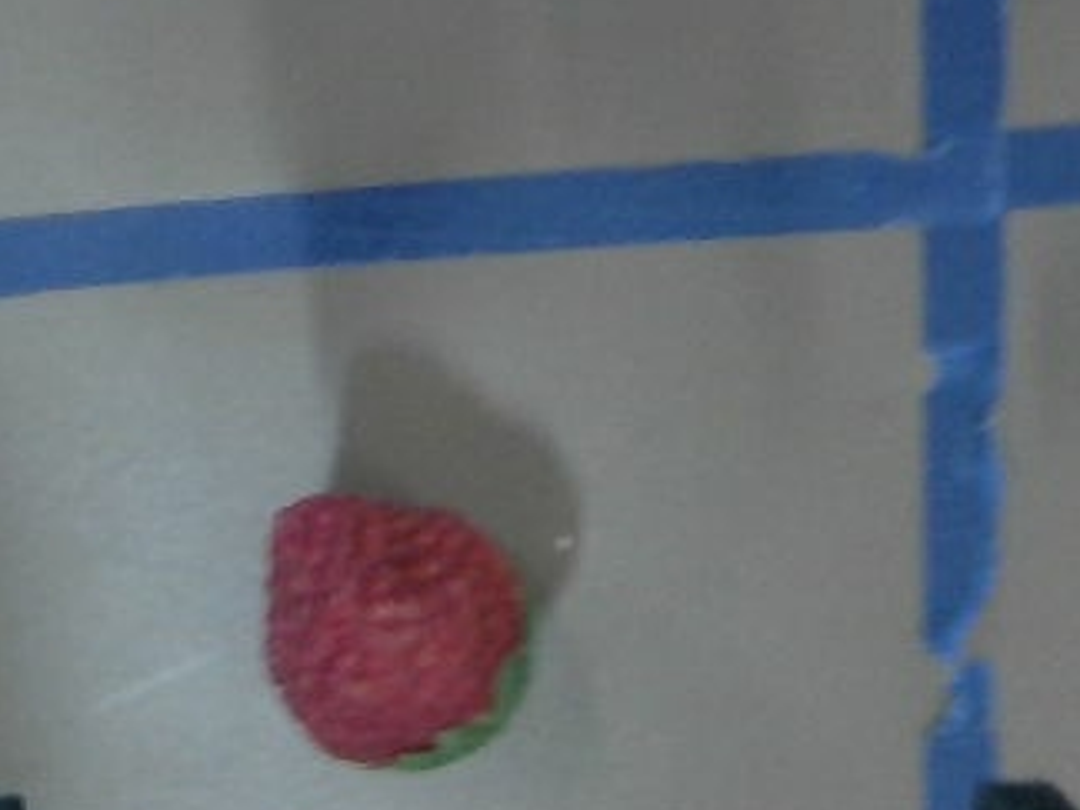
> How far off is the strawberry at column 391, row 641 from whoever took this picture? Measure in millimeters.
That's 175 millimeters.
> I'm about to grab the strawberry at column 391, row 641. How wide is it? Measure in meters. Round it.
Maybe 0.03 meters.
